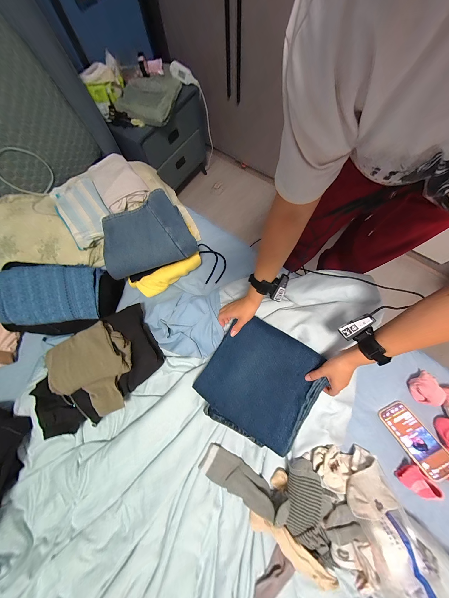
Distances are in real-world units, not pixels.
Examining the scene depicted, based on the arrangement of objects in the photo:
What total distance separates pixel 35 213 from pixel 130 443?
829mm

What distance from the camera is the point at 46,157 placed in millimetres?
727

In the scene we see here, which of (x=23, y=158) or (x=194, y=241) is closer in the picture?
(x=194, y=241)

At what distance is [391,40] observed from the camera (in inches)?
5.08

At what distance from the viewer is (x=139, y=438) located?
0.538 meters

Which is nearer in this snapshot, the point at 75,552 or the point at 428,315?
the point at 428,315

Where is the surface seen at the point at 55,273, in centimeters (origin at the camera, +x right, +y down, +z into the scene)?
(-48.9, -7.5, 57.2)

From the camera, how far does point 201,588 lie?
457 millimetres

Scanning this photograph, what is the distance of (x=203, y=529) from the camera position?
0.492m

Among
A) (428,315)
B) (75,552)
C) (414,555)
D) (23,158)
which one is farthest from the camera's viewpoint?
(23,158)

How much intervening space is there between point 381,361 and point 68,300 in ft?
2.586

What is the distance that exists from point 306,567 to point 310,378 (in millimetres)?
387

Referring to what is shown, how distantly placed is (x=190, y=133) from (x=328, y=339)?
1.317 metres

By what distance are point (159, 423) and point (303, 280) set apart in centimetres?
60.6

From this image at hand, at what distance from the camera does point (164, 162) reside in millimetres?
1090

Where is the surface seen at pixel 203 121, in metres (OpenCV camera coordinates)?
(-0.125, -1.046, 1.162)

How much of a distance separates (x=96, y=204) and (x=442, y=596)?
124.1cm

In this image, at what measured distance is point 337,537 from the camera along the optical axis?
411 millimetres

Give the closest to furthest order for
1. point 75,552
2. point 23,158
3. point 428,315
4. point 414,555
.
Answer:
1. point 428,315
2. point 414,555
3. point 75,552
4. point 23,158

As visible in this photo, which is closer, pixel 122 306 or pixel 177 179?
pixel 122 306

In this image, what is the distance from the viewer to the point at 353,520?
42.5 cm

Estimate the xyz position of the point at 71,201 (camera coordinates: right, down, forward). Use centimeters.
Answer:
(-53.4, -34.0, 68.8)

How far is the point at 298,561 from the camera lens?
1.393 feet
